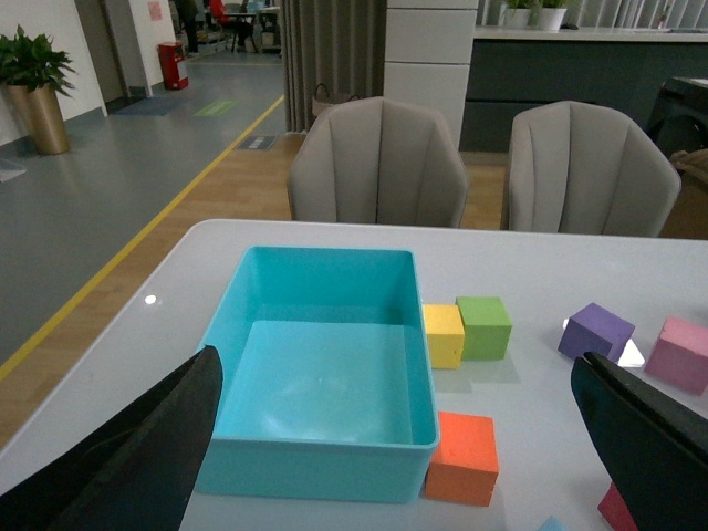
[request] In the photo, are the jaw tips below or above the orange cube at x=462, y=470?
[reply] Above
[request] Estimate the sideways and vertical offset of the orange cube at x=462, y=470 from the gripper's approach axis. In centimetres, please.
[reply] 9.1 centimetres to the right and 28.9 centimetres down
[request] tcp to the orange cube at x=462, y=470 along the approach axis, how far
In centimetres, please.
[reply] About 17.9 centimetres
